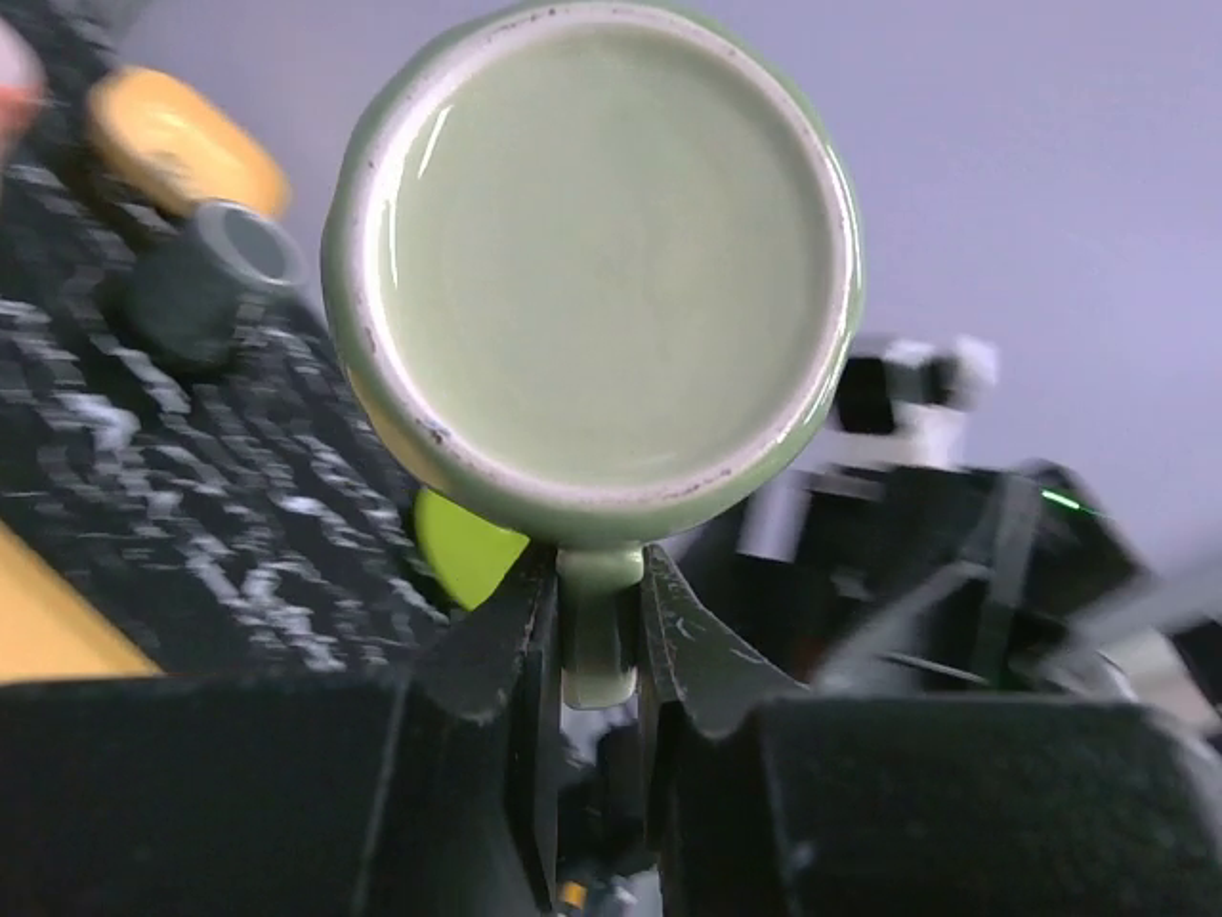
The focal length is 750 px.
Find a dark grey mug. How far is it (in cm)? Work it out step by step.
Position in the image: (201, 287)
Endpoints: (147, 345), (274, 221)
Size in the image = √((274 − 147)² + (345 − 221)²) = 177 px
Real size ≈ 12.5 cm
Distance from the camera = focal length × real size / size in the image = 750 × 12.5 / 177 = 53.0 cm
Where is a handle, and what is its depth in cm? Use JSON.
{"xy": [600, 581], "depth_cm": 12.0}
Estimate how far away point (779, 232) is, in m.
0.106
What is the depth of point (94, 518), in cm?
41.6
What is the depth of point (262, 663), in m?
0.455
